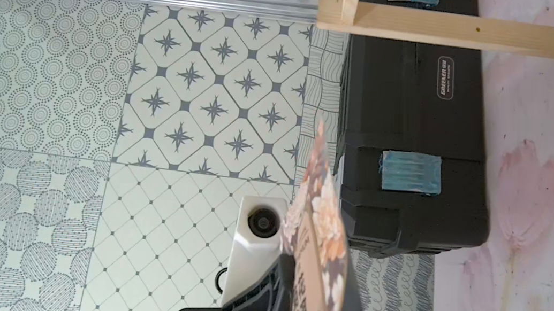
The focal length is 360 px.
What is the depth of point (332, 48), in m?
0.72
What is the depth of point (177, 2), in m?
0.71
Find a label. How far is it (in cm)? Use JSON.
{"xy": [445, 65], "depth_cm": 48.4}
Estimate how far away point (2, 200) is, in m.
0.63
